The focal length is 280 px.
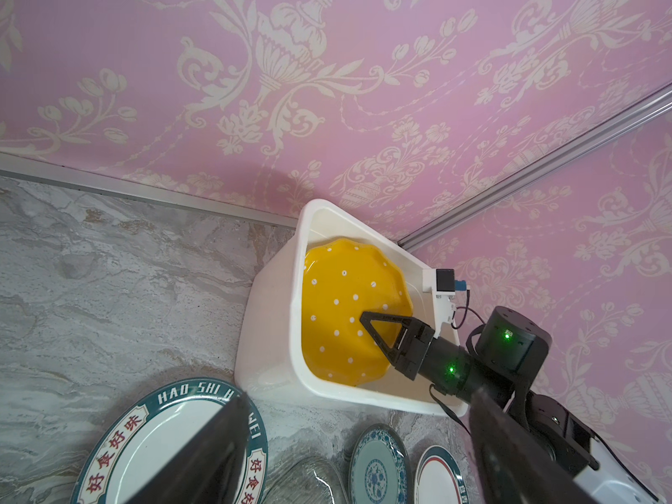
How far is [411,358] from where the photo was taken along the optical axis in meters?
0.356

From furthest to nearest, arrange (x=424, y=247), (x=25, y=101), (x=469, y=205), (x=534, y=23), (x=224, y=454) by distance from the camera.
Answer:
(x=424, y=247) > (x=469, y=205) > (x=534, y=23) > (x=25, y=101) > (x=224, y=454)

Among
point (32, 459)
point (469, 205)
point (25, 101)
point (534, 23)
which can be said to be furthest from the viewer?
point (469, 205)

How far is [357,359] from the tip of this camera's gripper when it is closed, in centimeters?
32.8

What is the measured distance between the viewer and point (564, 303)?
0.588m

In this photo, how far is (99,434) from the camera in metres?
0.301

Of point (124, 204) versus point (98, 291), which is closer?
point (98, 291)

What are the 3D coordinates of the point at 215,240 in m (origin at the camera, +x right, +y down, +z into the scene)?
(-0.187, -0.018, 0.464)

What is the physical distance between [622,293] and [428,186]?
17.25 inches

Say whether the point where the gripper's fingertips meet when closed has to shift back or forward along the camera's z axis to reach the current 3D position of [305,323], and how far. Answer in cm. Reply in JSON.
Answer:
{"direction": "forward", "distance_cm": 30.1}

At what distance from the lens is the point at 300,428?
0.428 meters

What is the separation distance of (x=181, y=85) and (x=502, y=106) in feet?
1.544

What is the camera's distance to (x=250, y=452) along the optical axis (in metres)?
0.368

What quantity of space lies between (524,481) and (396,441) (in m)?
0.536

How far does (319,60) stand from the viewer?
1.076ft

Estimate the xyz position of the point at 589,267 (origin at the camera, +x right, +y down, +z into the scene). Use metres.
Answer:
(0.544, 0.032, 0.561)

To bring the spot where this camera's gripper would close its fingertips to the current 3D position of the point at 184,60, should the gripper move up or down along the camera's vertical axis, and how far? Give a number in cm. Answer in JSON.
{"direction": "up", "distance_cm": 23.4}

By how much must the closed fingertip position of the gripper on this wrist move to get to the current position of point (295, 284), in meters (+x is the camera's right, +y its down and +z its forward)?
(-0.050, -0.017, 0.206)

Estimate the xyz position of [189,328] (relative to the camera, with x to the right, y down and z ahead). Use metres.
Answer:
(-0.189, 0.093, 0.390)

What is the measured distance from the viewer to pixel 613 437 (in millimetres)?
513

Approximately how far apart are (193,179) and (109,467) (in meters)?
0.339

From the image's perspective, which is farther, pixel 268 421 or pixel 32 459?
pixel 268 421

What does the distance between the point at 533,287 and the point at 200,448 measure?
753 mm

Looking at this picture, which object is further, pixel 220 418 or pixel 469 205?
pixel 469 205

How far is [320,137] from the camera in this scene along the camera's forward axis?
43.2 centimetres

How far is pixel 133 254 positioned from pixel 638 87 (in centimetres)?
86.6

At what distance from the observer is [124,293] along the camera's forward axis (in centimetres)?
36.0
